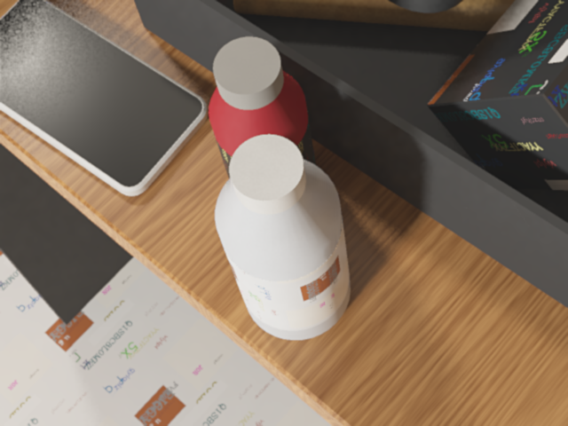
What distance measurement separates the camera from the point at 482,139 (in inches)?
21.06

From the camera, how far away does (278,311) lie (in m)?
0.511

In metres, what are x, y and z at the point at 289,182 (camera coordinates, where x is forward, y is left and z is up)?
(0.431, -0.002, 0.012)

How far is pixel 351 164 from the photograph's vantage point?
0.585 meters

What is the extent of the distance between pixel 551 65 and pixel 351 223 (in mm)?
142

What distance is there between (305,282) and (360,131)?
99 mm

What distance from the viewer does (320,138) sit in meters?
0.586

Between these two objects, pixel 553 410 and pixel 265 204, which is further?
pixel 553 410

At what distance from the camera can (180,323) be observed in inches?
59.24

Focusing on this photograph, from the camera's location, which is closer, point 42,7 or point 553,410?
point 553,410

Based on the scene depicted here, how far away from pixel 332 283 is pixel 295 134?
2.81 inches

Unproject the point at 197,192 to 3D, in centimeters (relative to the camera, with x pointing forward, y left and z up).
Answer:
(58.9, 4.7, 1.1)

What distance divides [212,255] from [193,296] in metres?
0.025

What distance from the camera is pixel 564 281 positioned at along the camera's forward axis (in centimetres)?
51.7

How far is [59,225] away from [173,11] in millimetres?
799

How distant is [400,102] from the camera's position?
23.46 inches

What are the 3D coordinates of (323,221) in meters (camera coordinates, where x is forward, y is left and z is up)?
(0.459, -0.017, -0.004)

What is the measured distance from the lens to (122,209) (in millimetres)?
589

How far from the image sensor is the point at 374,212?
573mm

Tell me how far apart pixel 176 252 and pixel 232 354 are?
3.017ft

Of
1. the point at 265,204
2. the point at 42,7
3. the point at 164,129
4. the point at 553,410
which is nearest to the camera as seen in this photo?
the point at 265,204

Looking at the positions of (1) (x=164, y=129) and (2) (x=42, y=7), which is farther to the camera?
(2) (x=42, y=7)

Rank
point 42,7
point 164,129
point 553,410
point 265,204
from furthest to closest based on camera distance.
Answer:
point 42,7
point 164,129
point 553,410
point 265,204
